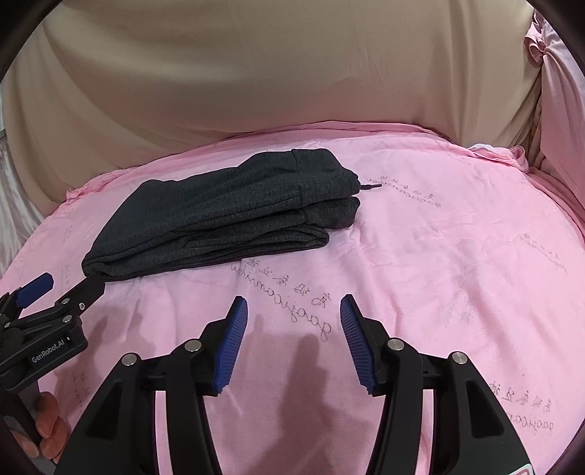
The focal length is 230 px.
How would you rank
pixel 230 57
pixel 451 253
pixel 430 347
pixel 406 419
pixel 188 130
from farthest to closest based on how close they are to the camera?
1. pixel 188 130
2. pixel 230 57
3. pixel 451 253
4. pixel 430 347
5. pixel 406 419

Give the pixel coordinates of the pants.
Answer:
[227,216]

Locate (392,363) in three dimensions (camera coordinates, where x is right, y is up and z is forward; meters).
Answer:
(0.034, -0.042, 0.066)

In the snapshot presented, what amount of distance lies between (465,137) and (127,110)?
2.454ft

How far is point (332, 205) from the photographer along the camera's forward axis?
7.38 inches

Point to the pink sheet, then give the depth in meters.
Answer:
(457, 256), 0.171 meters

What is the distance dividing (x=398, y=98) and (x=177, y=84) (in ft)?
1.45

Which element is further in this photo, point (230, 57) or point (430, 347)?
point (230, 57)

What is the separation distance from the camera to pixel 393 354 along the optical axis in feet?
0.22

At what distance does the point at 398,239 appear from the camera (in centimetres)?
19.3

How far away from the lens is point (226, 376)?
0.07m

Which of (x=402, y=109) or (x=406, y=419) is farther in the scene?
(x=402, y=109)

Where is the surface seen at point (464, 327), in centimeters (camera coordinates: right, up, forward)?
(12.7, -6.3, 12.6)

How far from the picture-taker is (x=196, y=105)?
1.160 ft

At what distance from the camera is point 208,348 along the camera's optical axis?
0.239ft

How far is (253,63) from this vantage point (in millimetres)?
307

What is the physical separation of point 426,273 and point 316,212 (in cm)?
10.7

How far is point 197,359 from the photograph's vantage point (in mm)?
67
